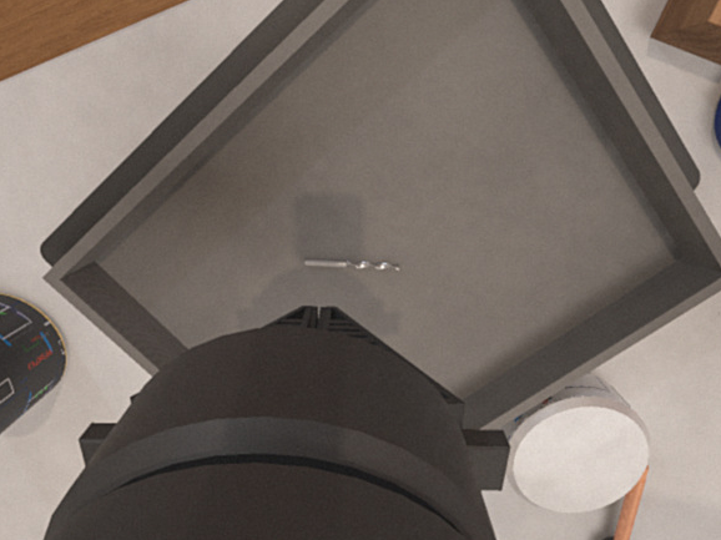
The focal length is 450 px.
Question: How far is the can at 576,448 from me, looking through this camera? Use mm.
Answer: around 258 mm

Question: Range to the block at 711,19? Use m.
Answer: around 0.183 m

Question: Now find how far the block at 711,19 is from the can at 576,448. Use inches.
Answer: around 8.6 in

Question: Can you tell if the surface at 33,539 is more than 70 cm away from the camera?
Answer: no

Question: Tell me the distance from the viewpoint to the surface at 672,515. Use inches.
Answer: around 12.5 in

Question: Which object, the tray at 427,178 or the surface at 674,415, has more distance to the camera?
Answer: the surface at 674,415

